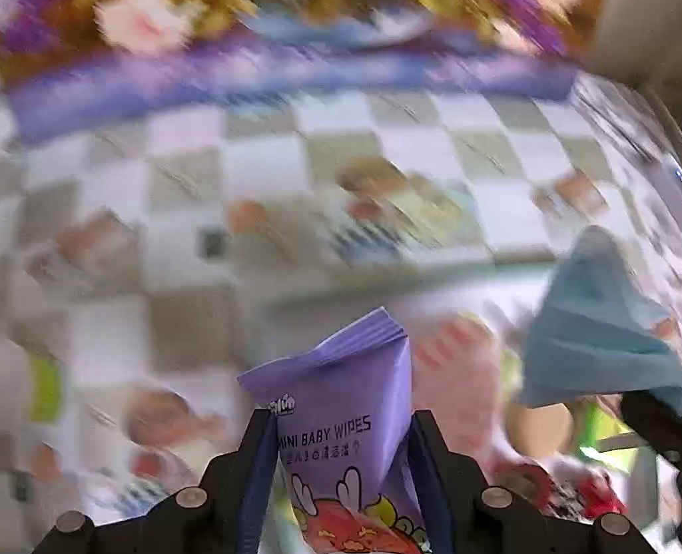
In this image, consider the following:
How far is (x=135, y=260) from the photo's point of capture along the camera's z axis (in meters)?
0.278

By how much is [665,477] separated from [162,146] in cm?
55.4

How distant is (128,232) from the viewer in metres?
0.285

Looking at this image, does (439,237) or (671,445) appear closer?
(671,445)

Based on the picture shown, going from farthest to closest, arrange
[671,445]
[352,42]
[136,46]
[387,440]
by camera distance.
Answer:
[352,42]
[136,46]
[671,445]
[387,440]

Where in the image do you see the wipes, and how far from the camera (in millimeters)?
(347, 433), 95 millimeters

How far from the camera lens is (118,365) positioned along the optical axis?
9.85 inches

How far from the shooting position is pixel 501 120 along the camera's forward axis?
0.371 metres

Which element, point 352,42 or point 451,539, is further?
point 352,42

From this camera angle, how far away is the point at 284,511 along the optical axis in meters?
0.231

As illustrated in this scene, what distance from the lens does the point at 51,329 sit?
0.251 metres

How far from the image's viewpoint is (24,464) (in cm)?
21.2

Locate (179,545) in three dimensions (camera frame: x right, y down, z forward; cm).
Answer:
(-2.9, 4.6, 5.6)

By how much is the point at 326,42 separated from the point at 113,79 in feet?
0.615

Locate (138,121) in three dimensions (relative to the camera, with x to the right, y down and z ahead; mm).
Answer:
(-184, -147, 324)

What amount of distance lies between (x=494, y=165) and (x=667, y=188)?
0.252 m

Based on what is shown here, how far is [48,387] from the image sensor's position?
0.236 meters

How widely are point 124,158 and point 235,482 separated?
319 millimetres
